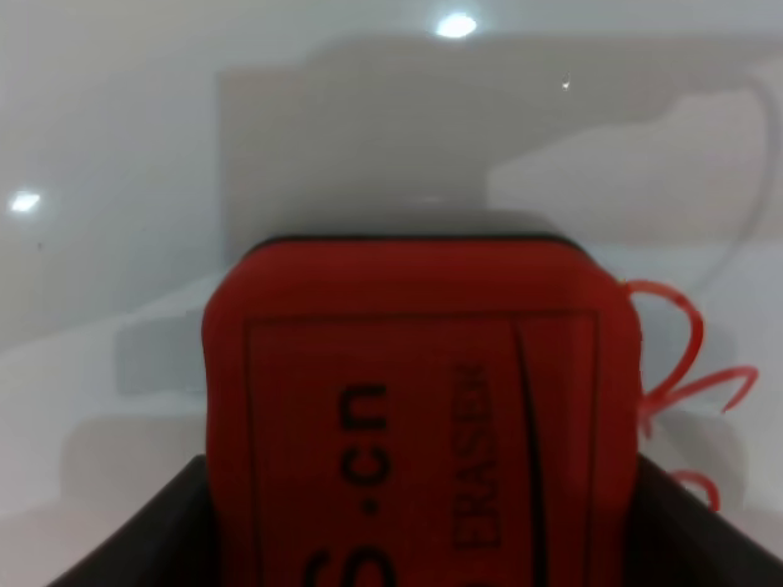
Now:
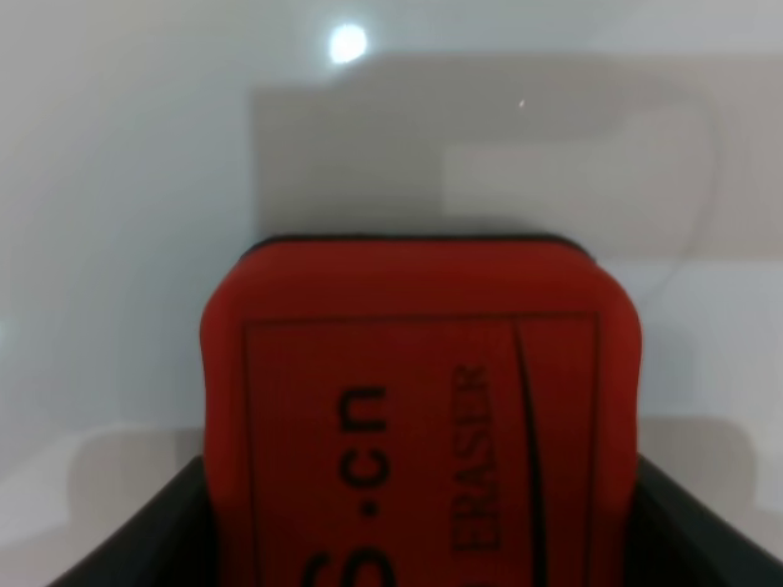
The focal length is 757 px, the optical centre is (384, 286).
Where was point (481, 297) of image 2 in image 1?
moved
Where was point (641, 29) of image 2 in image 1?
out of view
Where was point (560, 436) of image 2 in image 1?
moved
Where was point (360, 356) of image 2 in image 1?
moved
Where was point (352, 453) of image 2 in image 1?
moved
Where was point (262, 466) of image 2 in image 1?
moved
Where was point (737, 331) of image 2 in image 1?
out of view
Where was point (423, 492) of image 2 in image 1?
moved
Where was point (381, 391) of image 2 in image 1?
moved
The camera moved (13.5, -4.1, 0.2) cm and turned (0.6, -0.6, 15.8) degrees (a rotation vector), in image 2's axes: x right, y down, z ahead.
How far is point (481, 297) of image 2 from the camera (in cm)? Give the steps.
Same point in image 1: it moved, so can't triangulate
Depth by eye ~ 8.8 cm
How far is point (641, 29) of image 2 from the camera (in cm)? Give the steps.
Same point in image 1: out of view, so can't triangulate
Depth by eye ~ 9.7 cm
